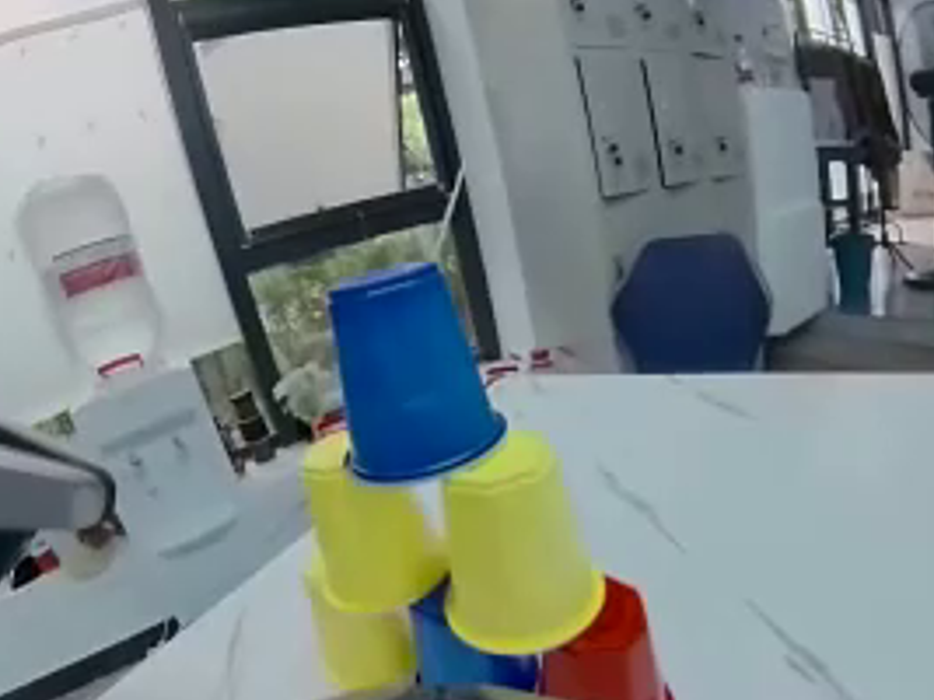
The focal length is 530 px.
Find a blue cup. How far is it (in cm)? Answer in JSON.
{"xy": [418, 414], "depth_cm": 19.5}
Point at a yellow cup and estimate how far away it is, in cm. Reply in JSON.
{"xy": [529, 589], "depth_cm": 20.1}
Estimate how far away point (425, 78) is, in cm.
180.7
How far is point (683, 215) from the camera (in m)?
1.633
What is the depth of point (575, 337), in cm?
175.7
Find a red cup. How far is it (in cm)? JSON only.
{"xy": [606, 670], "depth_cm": 20.0}
